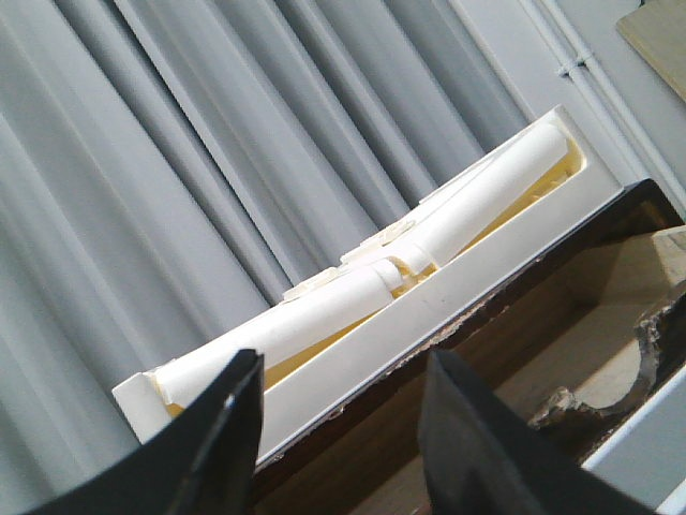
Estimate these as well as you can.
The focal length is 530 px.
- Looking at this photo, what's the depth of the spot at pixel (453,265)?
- Approximately 31.6 centimetres.
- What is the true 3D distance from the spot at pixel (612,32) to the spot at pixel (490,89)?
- Around 30.1 centimetres.
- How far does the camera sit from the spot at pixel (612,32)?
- The depth is 108.2 centimetres.
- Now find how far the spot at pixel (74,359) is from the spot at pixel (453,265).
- Roughly 62.5 centimetres.
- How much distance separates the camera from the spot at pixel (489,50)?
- It's 101.8 centimetres away.
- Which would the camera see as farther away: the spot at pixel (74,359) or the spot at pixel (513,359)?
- The spot at pixel (74,359) is more distant.
